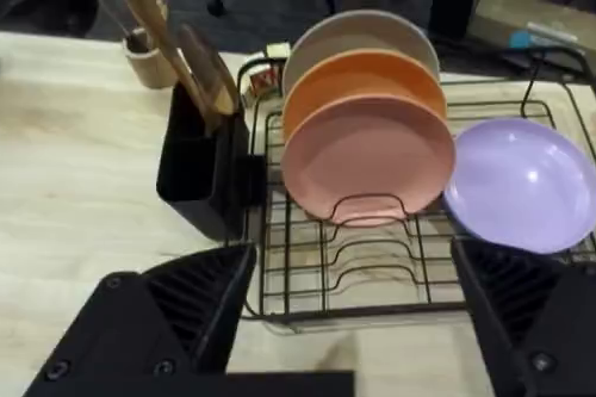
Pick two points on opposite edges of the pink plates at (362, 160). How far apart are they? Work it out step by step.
Actual size ≈ 17.4 cm
Endpoints: (283, 160), (454, 160)
Size in the image = 454 - 283 = 171 px
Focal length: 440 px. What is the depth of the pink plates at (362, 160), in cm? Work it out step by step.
Depth = focal length × actual size / size in the image = 440 × 17.4 / 171 = 44.8 cm
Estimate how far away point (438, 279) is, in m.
0.48
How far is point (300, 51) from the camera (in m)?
0.45
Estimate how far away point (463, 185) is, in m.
0.50
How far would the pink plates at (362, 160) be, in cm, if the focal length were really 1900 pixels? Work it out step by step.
Depth = focal length × actual size / size in the image = 1900 × 17.4 / 171 = 193.3 cm
